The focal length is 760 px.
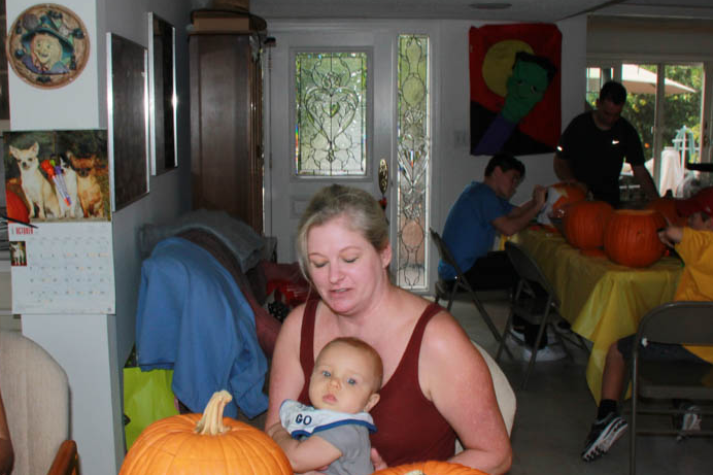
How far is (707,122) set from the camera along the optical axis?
30.8 feet

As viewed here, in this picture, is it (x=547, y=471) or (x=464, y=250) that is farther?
(x=464, y=250)

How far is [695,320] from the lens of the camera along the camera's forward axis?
124 inches

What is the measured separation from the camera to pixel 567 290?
414 centimetres

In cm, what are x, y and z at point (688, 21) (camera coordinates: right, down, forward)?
(352, -229, 832)

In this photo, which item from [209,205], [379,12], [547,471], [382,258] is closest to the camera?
[382,258]

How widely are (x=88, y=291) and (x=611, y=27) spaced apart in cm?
741

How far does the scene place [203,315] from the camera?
9.28 ft

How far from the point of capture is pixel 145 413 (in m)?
2.92

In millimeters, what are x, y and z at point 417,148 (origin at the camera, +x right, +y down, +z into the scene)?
(530, -767, 6671)

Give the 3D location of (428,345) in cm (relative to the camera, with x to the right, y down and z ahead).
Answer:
(15, 23, 165)

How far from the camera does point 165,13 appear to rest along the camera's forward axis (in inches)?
158

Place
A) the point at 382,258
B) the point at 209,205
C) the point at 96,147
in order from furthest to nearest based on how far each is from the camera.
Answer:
the point at 209,205, the point at 96,147, the point at 382,258

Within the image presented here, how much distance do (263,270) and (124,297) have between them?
1347 millimetres

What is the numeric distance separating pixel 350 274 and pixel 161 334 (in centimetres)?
137

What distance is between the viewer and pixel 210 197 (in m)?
4.30

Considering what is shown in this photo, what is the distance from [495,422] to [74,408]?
72.2 inches

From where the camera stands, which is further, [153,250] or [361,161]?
[361,161]

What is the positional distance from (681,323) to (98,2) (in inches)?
101

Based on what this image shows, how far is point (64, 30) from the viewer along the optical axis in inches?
105

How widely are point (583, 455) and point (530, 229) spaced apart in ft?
5.84

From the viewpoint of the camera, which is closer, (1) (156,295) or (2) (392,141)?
(1) (156,295)

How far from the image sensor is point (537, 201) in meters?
4.80
